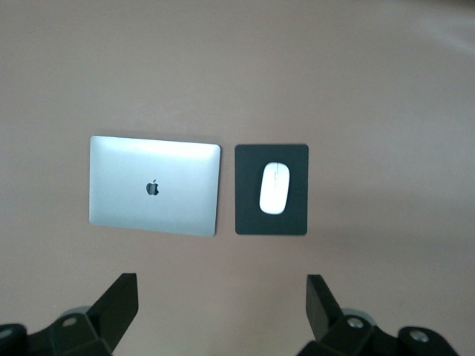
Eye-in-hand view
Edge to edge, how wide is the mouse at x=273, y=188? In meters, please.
about 0.059 m
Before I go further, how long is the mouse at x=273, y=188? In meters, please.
about 0.112 m
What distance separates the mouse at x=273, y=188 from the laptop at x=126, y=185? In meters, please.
about 0.338 m
